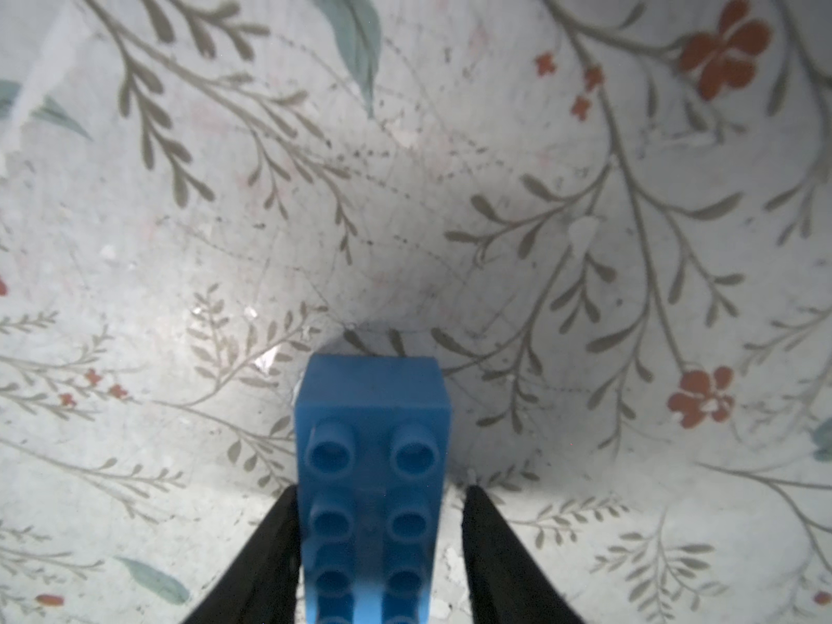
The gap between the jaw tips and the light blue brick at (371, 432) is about 3.7 centimeters.
